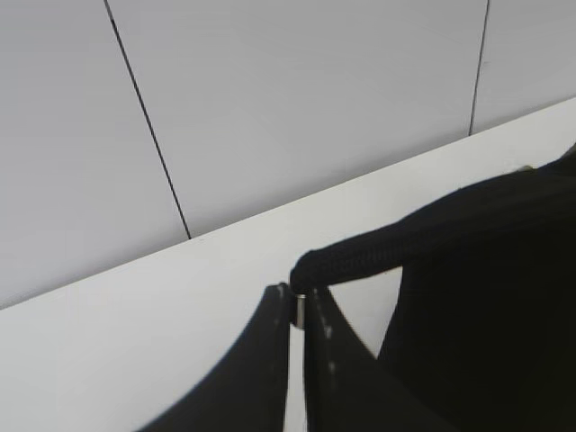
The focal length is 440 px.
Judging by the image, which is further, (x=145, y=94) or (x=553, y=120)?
(x=553, y=120)

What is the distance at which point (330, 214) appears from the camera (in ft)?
1.506

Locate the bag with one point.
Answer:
(486, 315)

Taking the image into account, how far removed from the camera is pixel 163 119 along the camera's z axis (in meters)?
0.396

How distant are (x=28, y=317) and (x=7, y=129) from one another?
6.74 inches

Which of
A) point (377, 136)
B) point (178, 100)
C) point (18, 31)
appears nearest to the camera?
point (18, 31)

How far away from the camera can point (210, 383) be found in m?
0.074

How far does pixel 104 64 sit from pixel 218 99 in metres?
0.100

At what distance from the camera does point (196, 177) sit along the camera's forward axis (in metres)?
0.443

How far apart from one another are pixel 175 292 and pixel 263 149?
16.7cm

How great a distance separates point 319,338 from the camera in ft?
0.292

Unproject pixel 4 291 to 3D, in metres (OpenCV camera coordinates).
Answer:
(-0.264, 0.084, 0.417)

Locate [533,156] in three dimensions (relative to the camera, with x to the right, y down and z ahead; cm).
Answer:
(27.4, -5.0, 49.9)

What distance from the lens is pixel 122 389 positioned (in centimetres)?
33.3

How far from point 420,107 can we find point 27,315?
0.460 m

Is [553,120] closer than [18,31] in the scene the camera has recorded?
No

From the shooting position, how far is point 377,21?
43.6cm

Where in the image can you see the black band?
[378,253]

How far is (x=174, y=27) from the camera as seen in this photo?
1.180 feet
